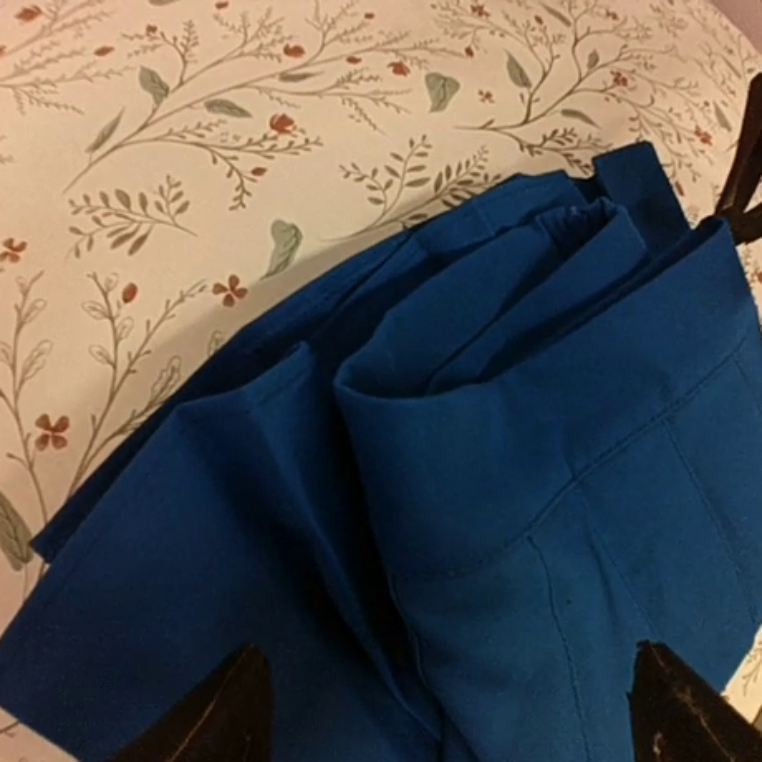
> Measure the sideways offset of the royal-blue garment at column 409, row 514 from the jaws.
0.011 meters left
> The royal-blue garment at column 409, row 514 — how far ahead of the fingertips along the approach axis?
0.054 meters
